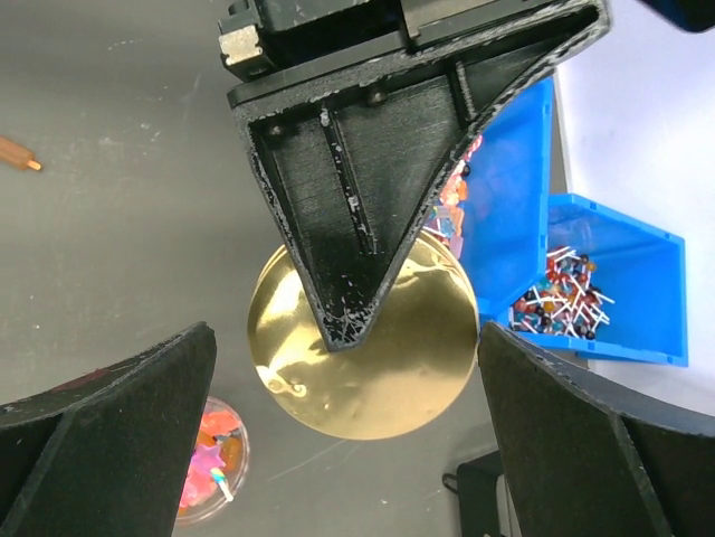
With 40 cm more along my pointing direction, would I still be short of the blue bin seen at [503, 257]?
No.
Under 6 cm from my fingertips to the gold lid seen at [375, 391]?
Yes.
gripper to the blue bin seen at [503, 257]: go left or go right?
Hmm, right.
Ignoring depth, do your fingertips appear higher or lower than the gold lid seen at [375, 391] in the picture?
In the picture, the fingertips appear higher than the gold lid seen at [375, 391].
